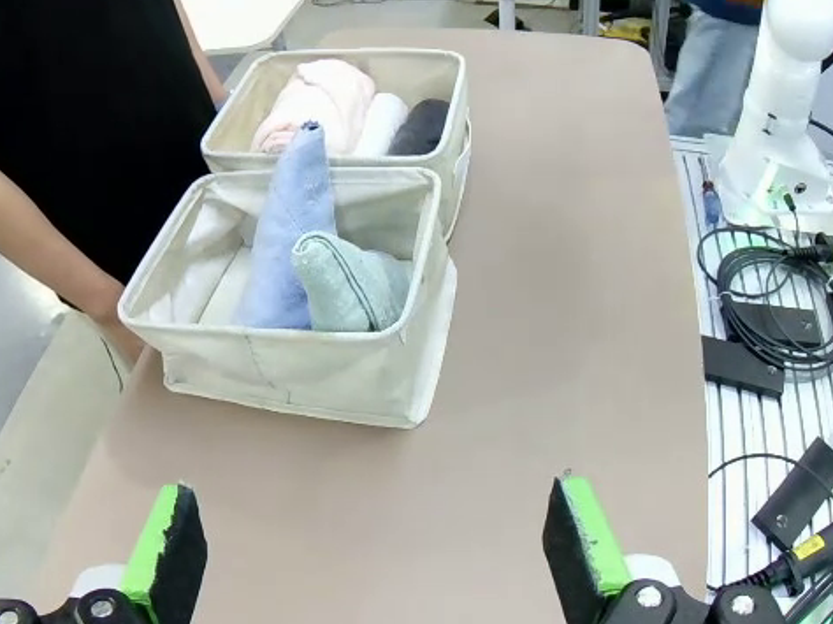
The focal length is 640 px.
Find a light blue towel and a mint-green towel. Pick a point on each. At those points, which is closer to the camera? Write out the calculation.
Light blue towel: at (299, 199), depth ≈ 57.7 cm
Mint-green towel: at (357, 287), depth ≈ 50.4 cm
Compare the depths: 50.4 < 57.7
Closer to the camera: mint-green towel
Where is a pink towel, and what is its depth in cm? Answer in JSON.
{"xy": [331, 94], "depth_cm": 71.7}
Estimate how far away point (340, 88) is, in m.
0.730
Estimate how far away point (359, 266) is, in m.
0.512
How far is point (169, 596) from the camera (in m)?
0.108
